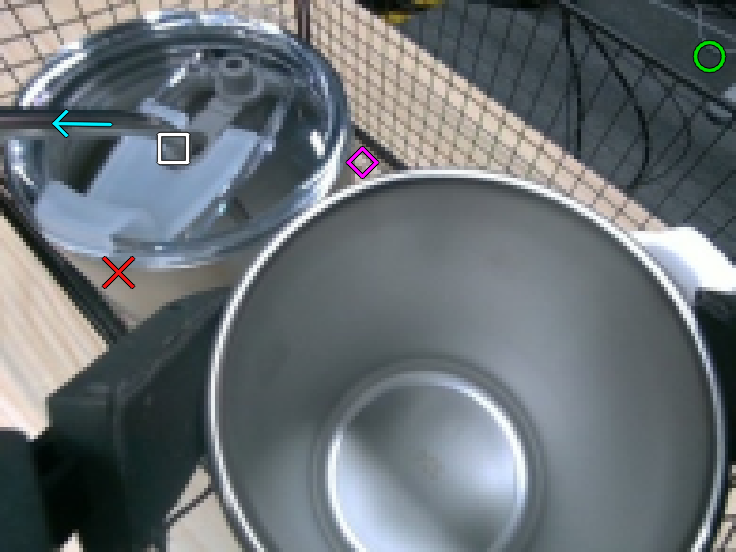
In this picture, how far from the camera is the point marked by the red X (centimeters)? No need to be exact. 12
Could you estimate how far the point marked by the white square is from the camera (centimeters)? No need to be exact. 14
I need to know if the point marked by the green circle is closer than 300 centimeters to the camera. yes
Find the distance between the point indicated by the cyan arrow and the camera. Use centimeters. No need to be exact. 11
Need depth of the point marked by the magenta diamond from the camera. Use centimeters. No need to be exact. 36
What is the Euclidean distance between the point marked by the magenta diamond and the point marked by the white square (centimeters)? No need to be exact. 24
